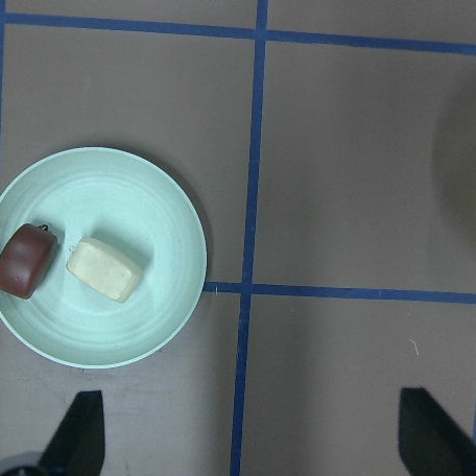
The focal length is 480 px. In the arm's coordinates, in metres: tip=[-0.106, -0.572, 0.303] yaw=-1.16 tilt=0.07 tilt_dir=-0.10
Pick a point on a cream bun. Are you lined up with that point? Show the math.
Cream bun: pixel (105, 269)
Where the gripper would land: (213, 271)
Offset right in the picture ≈ -0.095 m
Offset up in the picture ≈ 0.010 m
Picture right, in the arm's axes = (cos(yaw), sin(yaw)) = (cos(-1.16), sin(-1.16)) = (0.399, -0.917)
Picture up, in the arm's axes = (-sin(yaw), cos(yaw)) = (0.917, 0.399)
Move = offset right × picture right + offset up × picture up = -0.095 × (0.399, -0.917) + 0.010 × (0.917, 0.399) = (-0.029, 0.091) m
New position = tip + move = (-0.106, -0.572) + (-0.029, 0.091) = (-0.135, -0.481) m
Length of the move = √((-0.029)² + 0.091²) = 0.096 m
Lined up (within 0.02 m)? 0.096 ≥ 0.02, so no
